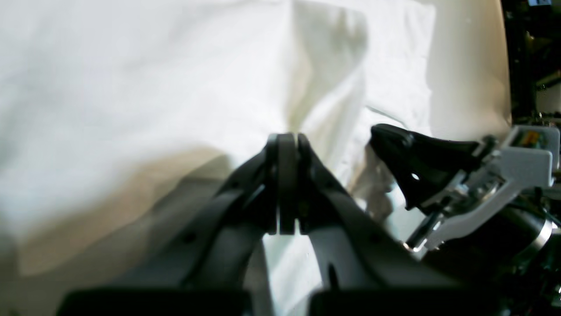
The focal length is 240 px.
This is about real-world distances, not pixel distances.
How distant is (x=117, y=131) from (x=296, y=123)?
0.375ft

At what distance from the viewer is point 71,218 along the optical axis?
103 mm

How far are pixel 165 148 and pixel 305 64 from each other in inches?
4.79

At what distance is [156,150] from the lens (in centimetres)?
12.4

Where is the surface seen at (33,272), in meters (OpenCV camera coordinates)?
(-0.099, 0.046, 0.095)

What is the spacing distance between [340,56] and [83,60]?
181 millimetres

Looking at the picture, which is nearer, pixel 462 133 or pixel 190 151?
pixel 190 151

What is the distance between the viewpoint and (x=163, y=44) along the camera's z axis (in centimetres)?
12.5

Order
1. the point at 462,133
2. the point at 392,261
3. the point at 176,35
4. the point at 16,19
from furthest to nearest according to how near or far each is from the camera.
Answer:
the point at 462,133, the point at 176,35, the point at 16,19, the point at 392,261

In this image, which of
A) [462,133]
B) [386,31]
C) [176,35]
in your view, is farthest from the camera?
[462,133]

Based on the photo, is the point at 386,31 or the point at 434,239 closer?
the point at 434,239

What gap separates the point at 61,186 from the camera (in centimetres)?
10.2

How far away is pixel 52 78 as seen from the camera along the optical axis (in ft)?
0.319

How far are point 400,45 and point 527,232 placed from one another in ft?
0.734

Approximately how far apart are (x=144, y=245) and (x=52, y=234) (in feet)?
0.118

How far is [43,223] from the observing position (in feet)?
0.320

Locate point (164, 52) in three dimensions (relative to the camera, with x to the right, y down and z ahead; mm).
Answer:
(-60, -55, 126)

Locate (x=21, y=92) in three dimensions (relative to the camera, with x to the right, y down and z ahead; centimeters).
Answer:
(-9.9, -2.5, 9.1)

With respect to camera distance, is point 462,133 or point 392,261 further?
point 462,133

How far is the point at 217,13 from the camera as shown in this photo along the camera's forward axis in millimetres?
145

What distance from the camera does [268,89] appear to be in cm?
16.7

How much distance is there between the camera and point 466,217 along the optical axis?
0.581 feet

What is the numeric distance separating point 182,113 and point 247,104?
42 mm
